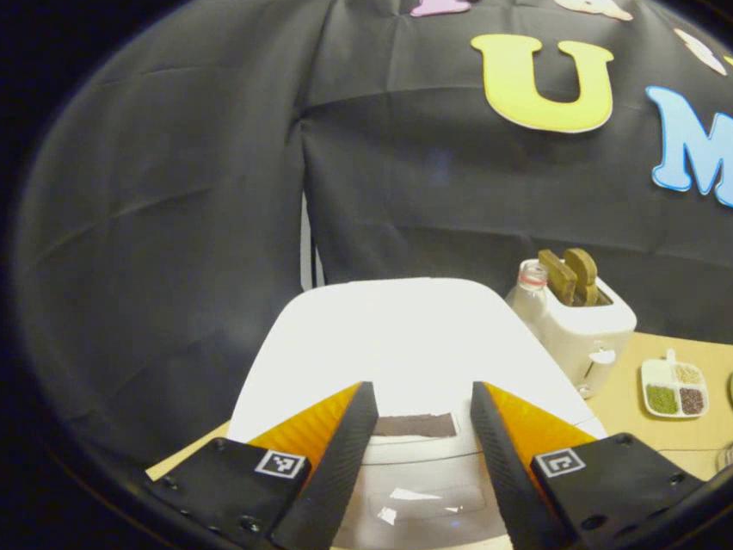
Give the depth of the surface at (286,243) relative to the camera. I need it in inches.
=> Looks like 30.6 inches.
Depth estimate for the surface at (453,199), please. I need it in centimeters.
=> Roughly 59.2 centimeters.
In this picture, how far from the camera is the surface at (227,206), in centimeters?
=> The surface at (227,206) sits about 62.1 centimeters away.
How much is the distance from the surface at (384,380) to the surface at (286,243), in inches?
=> 26.2 inches or so.
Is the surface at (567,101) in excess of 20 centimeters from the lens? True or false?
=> true
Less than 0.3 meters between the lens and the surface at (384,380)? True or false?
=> true
